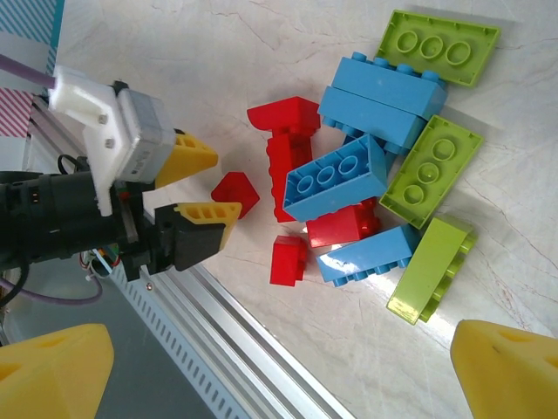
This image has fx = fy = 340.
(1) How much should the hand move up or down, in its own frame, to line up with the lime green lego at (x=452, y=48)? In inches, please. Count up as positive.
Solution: 2.8
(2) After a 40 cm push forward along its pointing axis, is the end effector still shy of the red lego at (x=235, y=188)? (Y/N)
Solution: N
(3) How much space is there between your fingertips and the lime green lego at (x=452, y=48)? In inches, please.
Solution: 7.7
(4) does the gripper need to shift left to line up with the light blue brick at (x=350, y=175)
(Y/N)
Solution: N
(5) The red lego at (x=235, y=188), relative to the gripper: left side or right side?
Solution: left
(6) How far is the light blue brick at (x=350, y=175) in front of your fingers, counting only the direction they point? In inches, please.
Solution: 4.7
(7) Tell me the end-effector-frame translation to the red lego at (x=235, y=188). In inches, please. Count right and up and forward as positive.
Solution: (-1.4, -1.6, 8.0)
